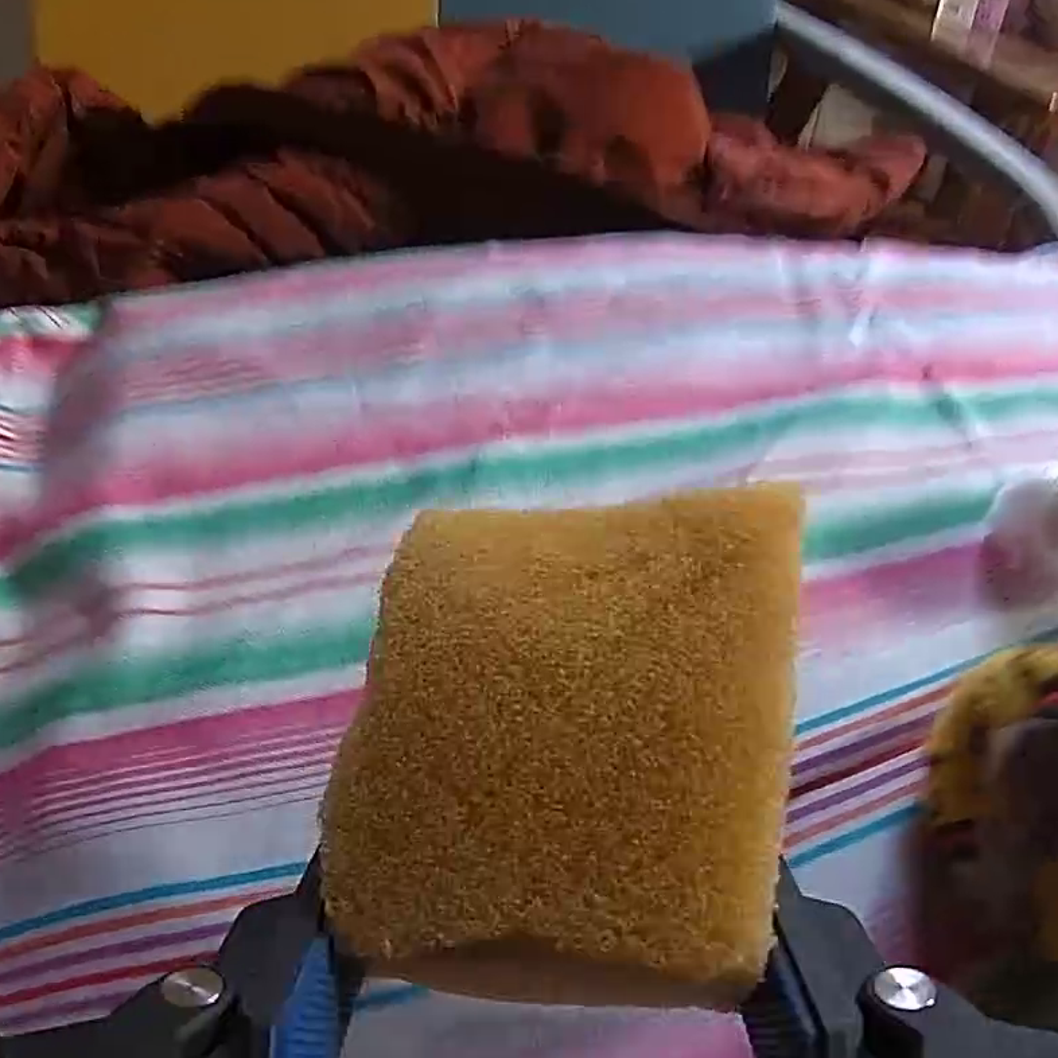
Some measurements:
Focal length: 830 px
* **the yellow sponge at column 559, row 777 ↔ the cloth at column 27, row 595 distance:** 17.6 cm.
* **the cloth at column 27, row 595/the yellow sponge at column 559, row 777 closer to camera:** The yellow sponge.
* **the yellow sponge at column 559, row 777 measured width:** 5.0 cm.
